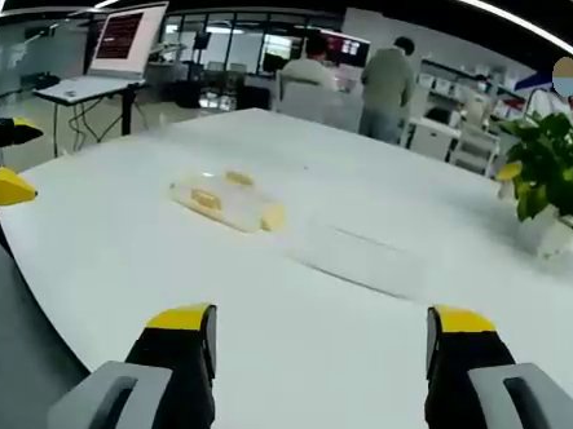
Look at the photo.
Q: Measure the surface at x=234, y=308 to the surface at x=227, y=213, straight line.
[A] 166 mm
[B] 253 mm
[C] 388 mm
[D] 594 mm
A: [A] 166 mm
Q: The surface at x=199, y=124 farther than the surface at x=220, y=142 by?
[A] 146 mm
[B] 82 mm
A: [A] 146 mm
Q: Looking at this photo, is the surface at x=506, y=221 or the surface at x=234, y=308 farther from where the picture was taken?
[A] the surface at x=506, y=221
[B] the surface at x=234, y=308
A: [A] the surface at x=506, y=221
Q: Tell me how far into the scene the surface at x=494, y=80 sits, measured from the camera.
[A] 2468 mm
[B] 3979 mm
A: [B] 3979 mm
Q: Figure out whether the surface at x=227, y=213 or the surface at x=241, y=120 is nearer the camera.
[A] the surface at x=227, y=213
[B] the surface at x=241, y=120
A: [A] the surface at x=227, y=213
